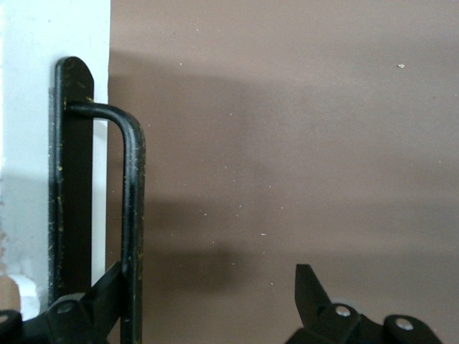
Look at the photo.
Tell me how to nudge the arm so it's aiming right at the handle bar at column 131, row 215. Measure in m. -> 0.036 metres left; 0.047 metres up
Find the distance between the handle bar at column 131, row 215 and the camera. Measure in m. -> 0.128 metres
